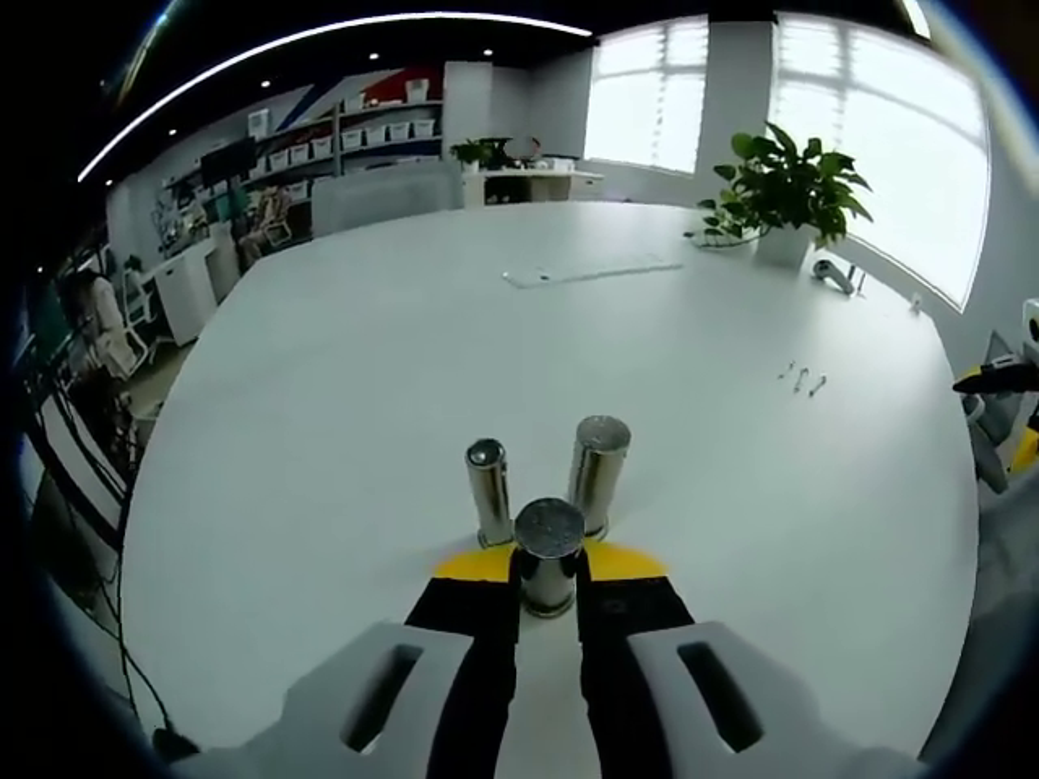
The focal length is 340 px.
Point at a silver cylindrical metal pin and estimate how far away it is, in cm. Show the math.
Location: (604, 437)
Endpoints: (571, 469), (617, 481)
Size in the image = √((617 − 571)² + (481 − 469)²) = 48 px
Actual size ≈ 1.8 cm
Depth = focal length × actual size / size in the image = 340 × 1.8 / 48 = 12.8 cm
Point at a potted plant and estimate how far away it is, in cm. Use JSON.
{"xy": [471, 153], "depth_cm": 248.1}
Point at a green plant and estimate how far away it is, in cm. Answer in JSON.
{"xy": [781, 185], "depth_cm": 51.2}
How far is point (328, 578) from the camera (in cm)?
12.3
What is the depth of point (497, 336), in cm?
29.0
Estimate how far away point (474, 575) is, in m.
0.086
